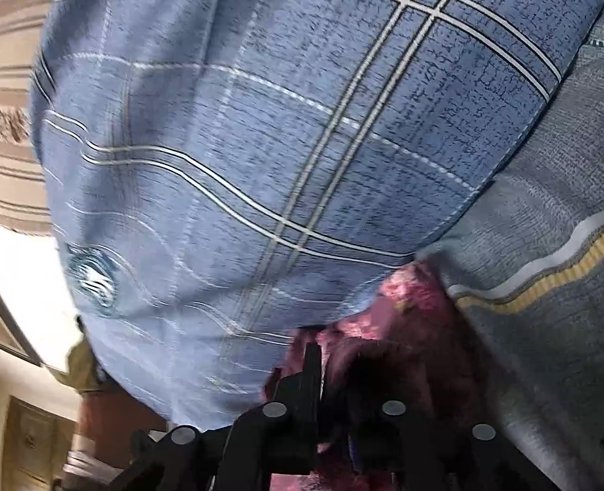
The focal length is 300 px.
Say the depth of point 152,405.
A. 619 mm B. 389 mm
A

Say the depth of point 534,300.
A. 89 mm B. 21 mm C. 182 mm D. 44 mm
A

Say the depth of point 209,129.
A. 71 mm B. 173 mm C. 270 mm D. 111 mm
B

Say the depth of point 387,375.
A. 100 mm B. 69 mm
A

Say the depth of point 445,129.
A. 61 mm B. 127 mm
B

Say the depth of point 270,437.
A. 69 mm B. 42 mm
A

